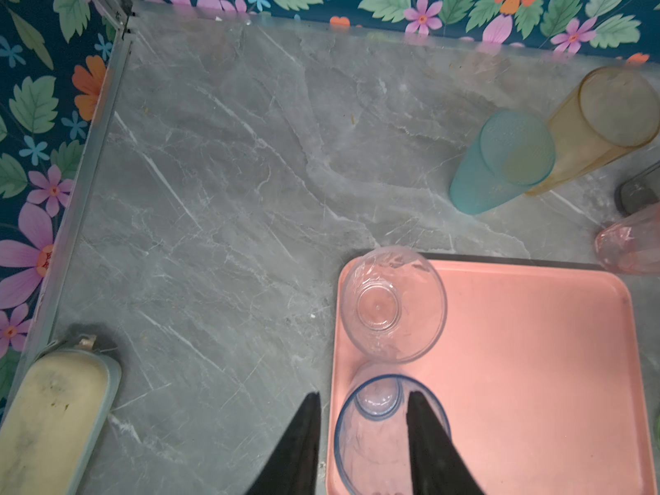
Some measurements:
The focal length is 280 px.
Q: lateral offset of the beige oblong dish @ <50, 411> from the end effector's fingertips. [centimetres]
left: 31 centimetres
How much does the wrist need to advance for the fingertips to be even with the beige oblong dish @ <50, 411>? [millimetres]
approx. 108 millimetres
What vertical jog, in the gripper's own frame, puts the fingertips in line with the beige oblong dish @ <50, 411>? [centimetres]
down: 16 centimetres
